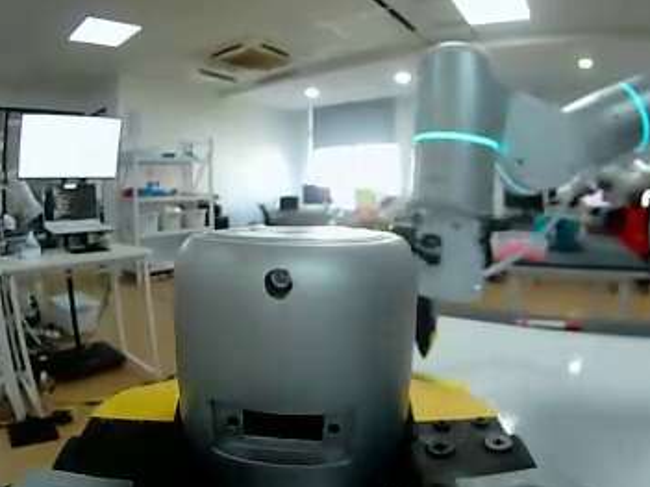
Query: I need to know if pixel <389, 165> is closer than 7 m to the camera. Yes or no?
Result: yes
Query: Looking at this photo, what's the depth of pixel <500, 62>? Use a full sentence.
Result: Pixel <500, 62> sits 3.78 m from the camera.
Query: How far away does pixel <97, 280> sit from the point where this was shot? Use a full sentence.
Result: From where the picture was taken, pixel <97, 280> is about 4.42 m away.
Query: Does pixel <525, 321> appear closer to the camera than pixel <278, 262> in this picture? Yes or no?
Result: no
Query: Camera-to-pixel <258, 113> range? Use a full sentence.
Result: In this image, the depth of pixel <258, 113> is roughly 5.77 m.
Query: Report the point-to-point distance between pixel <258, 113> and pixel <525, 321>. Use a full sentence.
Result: A string stretched from pixel <258, 113> to pixel <525, 321> would measure 5.67 m.
